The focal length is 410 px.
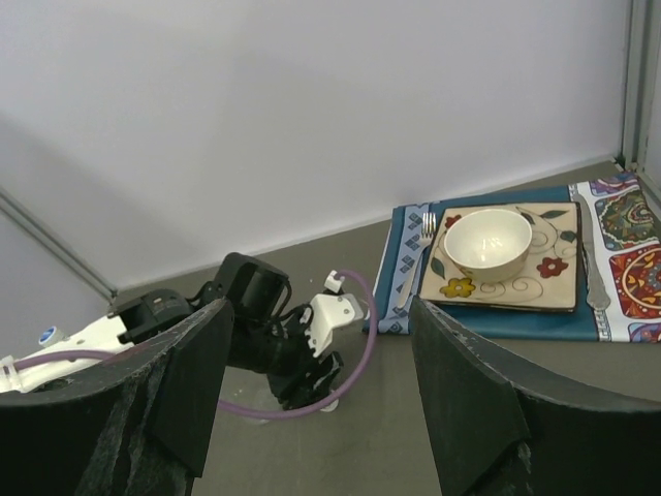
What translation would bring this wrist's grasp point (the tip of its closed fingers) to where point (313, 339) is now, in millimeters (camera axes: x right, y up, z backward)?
(-16, -82, -322)

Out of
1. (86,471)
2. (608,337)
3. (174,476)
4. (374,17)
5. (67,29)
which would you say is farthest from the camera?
(67,29)

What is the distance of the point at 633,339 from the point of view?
17.94 inches

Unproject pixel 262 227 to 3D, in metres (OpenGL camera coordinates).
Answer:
(-0.148, 0.052, -0.891)

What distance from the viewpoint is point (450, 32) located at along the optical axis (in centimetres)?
60.0

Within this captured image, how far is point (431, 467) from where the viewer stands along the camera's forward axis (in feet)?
1.49

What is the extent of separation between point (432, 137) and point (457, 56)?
0.455ft

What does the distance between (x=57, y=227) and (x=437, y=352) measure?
3.508 ft

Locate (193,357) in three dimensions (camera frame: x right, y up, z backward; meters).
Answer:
(-0.035, -0.027, -0.104)

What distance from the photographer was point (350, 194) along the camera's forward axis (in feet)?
2.66

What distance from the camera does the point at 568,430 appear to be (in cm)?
5.3

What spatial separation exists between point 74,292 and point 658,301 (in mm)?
1146

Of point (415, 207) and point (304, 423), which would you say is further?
point (415, 207)

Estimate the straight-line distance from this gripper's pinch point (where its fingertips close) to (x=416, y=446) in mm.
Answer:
405

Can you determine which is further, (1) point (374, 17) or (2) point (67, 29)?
(2) point (67, 29)

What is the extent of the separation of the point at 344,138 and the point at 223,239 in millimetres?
374

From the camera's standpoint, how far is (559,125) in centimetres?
68.1

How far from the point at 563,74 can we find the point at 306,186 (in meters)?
0.47

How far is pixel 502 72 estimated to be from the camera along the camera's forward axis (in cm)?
63.2

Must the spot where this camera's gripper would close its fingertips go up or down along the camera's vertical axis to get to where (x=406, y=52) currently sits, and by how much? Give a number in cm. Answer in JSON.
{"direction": "up", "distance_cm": 32.9}

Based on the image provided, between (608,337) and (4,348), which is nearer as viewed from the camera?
(608,337)

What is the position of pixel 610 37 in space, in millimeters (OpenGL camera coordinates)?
(411, 313, -587)

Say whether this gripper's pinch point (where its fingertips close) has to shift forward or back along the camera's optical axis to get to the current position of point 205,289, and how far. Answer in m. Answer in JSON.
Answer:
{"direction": "forward", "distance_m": 0.288}

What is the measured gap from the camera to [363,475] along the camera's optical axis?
18.82 inches

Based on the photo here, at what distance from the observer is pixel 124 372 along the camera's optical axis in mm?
80

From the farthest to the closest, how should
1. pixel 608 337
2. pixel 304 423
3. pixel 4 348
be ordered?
pixel 4 348, pixel 304 423, pixel 608 337

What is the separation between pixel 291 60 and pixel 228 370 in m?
0.52
